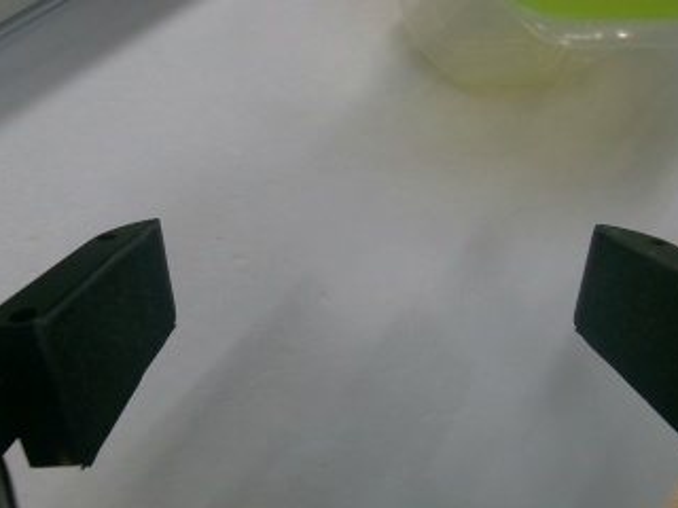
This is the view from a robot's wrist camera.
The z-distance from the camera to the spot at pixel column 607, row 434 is 11.3 cm.
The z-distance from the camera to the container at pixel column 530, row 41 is 17.7 cm.
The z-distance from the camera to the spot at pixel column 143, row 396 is 11.9 cm.
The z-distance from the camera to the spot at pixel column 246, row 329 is 12.7 cm.
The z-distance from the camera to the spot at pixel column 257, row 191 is 14.8 cm.
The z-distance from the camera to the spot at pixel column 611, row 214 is 14.2 cm.
